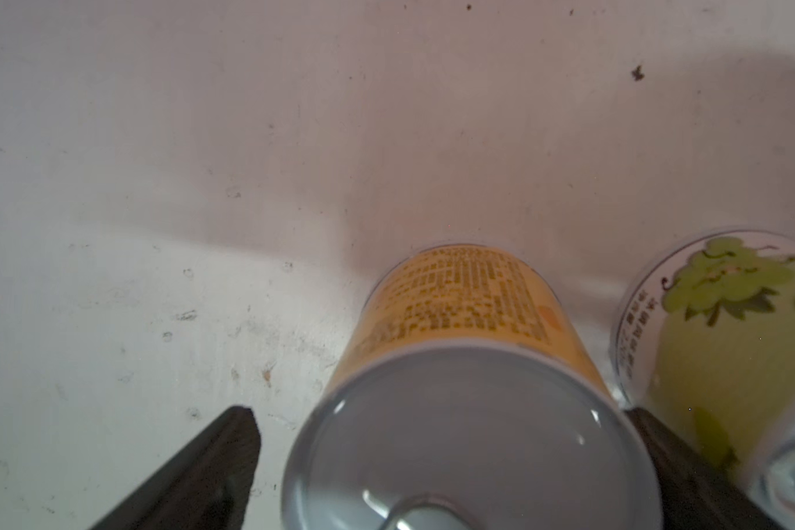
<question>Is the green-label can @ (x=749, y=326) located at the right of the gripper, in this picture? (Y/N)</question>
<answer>Y</answer>
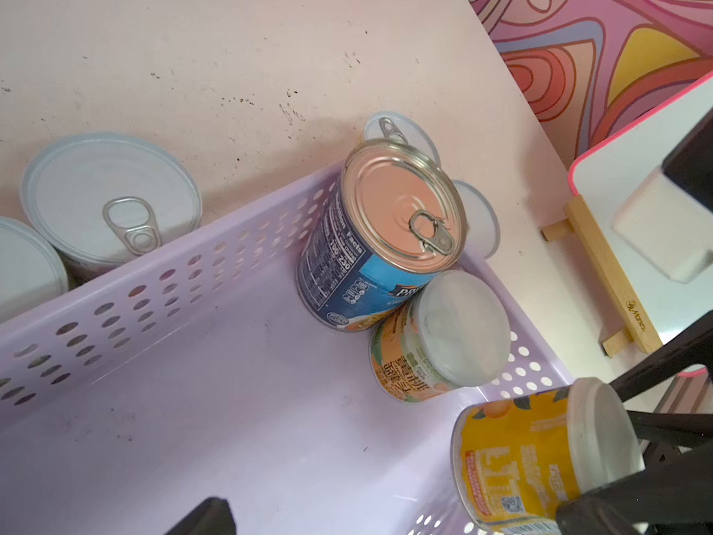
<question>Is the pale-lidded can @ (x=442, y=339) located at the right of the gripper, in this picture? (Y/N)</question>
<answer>Y</answer>
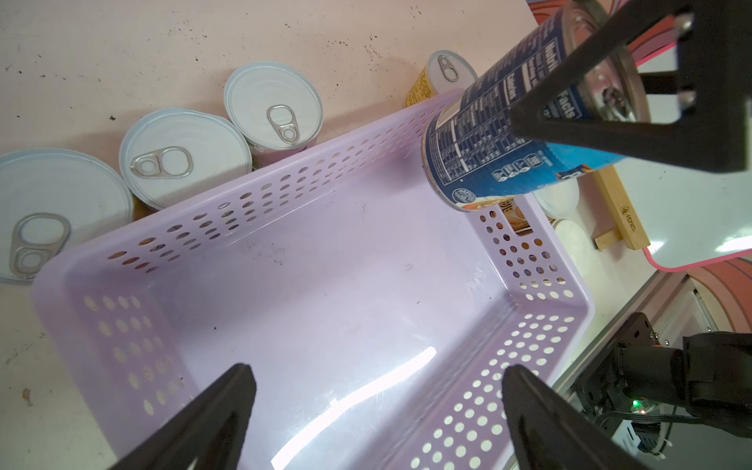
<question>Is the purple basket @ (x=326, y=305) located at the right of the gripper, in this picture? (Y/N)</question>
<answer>N</answer>
